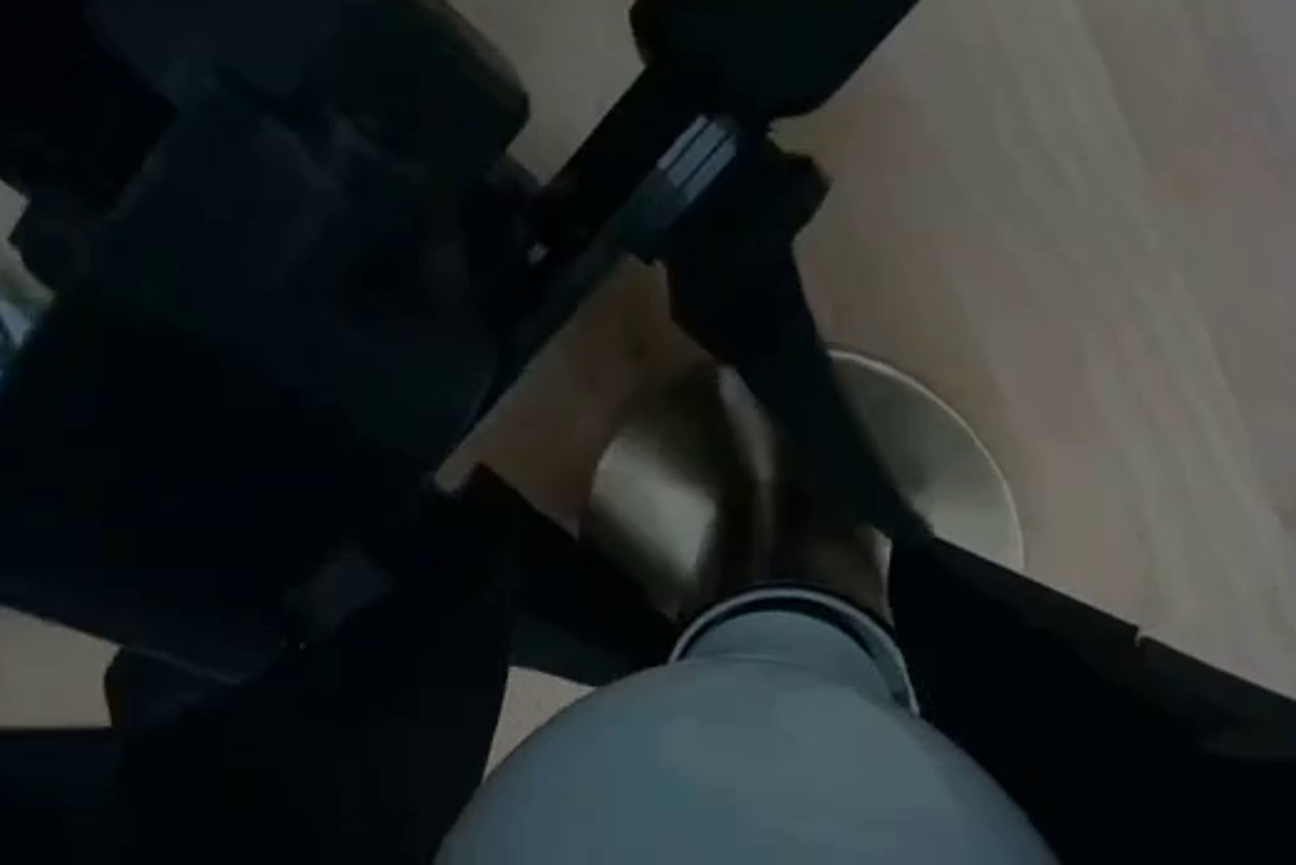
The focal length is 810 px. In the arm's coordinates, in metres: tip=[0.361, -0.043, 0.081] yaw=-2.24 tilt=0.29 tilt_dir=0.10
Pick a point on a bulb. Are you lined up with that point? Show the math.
Bulb: at (742, 767)
Spot straight below the gripper: (700, 559)
Error right in the image ~ 0.009 m
Error up in the image ~ -0.002 m
Image right, in the arm's axes = (cos(yaw), sin(yaw)) = (cos(-2.24), sin(-2.24)) = (-0.620, -0.784)
Image up, in the arm's axes = (-sin(yaw), cos(yaw)) = (0.784, -0.620)
Move = error right * image right + error up * image up = 0.009 * (-0.620, -0.784) + (-0.002) * (0.784, -0.620) = (-0.007, -0.006) m
Goal = tip + move = (0.361, -0.043) + (-0.007, -0.006) = (0.354, -0.049) m
Length of the move = sqrt((-0.007)**2 + (-0.006)**2) = 0.009 m
Lined up (within 0.02 m)? 0.009 < 0.02, so yes
